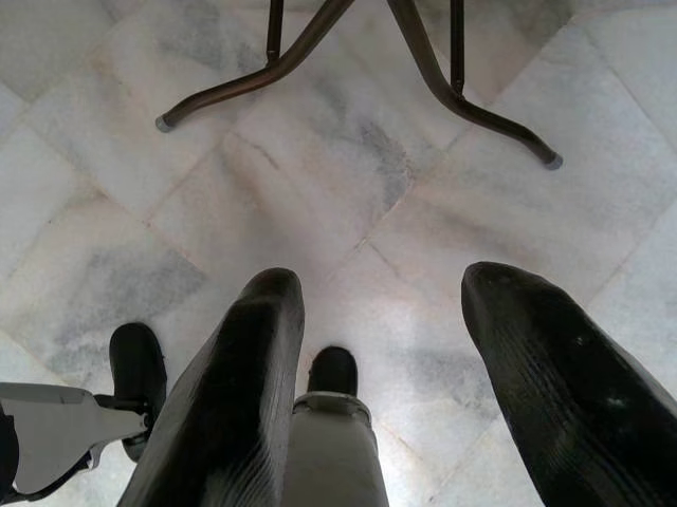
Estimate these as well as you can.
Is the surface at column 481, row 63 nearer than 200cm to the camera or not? yes
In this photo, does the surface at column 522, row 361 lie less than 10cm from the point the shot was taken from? yes
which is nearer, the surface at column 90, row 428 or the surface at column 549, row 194 surface at column 90, row 428
